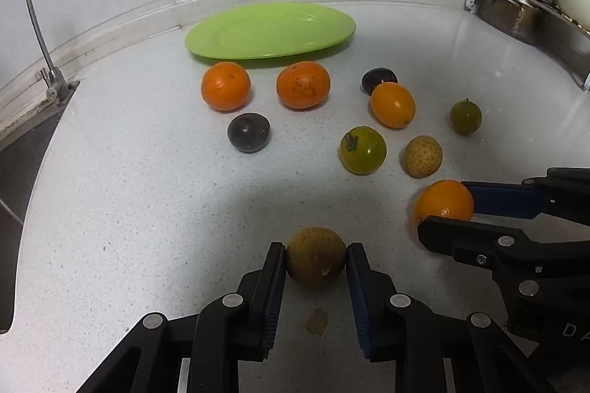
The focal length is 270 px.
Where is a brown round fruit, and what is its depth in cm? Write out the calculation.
Location: (316, 255)
Endpoints: (316, 226), (316, 287)
Size in the image = 287 − 226 = 61 px
Actual size ≈ 2.6 cm
Depth = focal length × actual size / size in the image = 270 × 2.6 / 61 = 11.5 cm
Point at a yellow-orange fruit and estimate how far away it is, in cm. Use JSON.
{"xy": [392, 105], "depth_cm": 17.8}
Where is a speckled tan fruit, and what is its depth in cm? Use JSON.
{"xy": [423, 156], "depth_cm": 15.4}
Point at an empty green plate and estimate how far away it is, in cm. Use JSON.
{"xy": [271, 31], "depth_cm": 30.6}
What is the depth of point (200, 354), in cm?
5.2
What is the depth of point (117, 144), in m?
0.181
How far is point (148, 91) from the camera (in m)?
0.231
